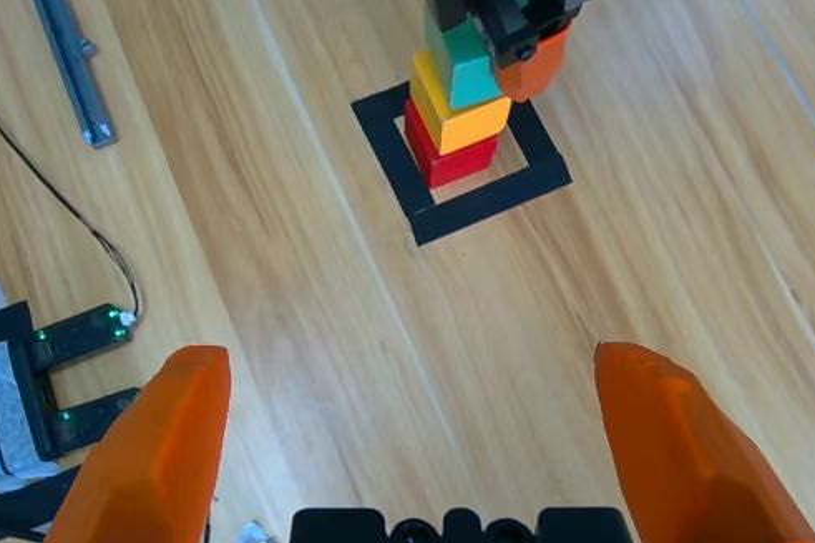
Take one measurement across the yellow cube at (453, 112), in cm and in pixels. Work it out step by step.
Real size ≈ 5.0 cm
Opposite edges: (410, 87), (491, 135)
Size in pixels = √((491 - 410)² + (135 - 87)²) = 94 px
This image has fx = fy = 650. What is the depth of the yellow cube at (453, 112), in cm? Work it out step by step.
Distance from the camera = focal length · real size / size in pixels = 650 · 5.0 / 94 = 34.6 cm
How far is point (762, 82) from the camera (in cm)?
40.3
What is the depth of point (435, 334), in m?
0.381
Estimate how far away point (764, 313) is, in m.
0.379
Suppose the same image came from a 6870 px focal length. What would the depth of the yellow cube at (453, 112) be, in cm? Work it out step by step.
Distance from the camera = focal length · real size / size in pixels = 6870 · 5.0 / 94 = 365.4 cm
